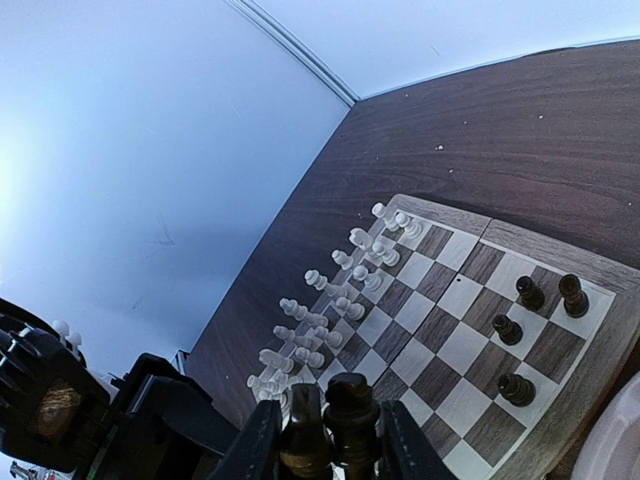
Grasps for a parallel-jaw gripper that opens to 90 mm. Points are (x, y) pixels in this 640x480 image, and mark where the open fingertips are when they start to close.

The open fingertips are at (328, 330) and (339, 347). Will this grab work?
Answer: Yes

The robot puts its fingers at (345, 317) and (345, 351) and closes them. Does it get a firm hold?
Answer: No

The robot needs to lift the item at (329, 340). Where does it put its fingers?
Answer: [[322, 350], [344, 327]]

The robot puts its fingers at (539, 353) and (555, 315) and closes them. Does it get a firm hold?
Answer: No

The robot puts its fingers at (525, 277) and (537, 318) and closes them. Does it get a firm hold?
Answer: Yes

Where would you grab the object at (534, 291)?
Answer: [[523, 314], [538, 280]]

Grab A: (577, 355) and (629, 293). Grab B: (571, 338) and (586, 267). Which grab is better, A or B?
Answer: B

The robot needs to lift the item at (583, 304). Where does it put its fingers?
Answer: [[550, 314], [601, 289]]

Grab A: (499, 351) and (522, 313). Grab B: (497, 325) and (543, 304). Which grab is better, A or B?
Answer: A

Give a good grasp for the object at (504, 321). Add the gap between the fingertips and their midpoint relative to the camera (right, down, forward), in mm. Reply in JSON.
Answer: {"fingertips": [[481, 311], [544, 354]], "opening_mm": 58, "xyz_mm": [118, 60, 187]}

